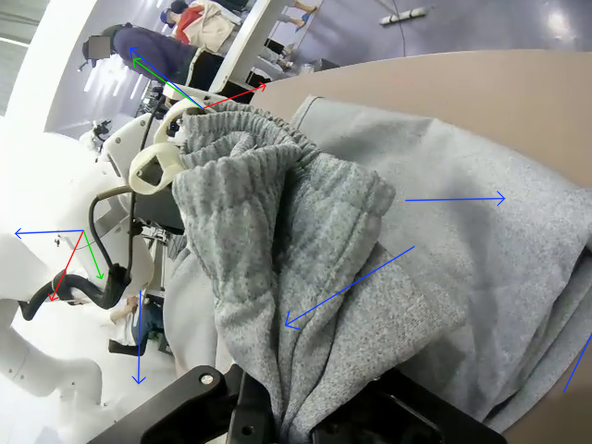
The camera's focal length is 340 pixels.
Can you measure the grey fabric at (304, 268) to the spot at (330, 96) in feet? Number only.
1.0

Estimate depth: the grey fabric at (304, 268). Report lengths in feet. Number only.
0.3

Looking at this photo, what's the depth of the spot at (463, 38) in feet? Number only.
4.4

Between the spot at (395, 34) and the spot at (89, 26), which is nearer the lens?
spot at (395, 34)

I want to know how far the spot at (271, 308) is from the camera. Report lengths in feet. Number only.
0.3

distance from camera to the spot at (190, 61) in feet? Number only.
7.1

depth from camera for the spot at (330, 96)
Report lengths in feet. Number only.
1.2

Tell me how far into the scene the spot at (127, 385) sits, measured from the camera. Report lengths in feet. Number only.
9.2

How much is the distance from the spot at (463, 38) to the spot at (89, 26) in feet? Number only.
14.0

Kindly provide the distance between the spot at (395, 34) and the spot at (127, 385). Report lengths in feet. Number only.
12.4

